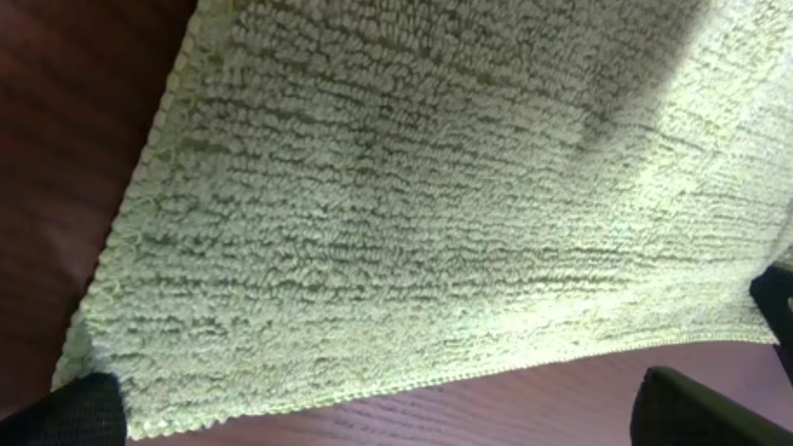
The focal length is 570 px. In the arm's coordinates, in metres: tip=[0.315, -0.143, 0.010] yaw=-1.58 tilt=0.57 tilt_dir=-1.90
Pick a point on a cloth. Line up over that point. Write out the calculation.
Cloth: pixel (537, 103)
Where the gripper would land: (298, 307)
Offset right in the image ≈ 0.057 m
Offset up in the image ≈ 0.031 m
Image right, in the arm's axes = (cos(yaw), sin(yaw)) = (cos(-1.58), sin(-1.58)) = (-0.009, -1.000)
Image up, in the arm's axes = (-sin(yaw), cos(yaw)) = (1.000, -0.009)
Move = offset right * image right + offset up * image up = 0.057 * (-0.009, -1.000) + 0.031 * (1.000, -0.009) = (0.030, -0.057) m
Target = tip + move = (0.315, -0.143) + (0.030, -0.057) = (0.345, -0.200) m
Distance to move = sqrt(0.030^2 + (-0.057)^2) = 0.064 m
Lined up to begin with (within 0.02 m)? 0.064 >= 0.02, so no
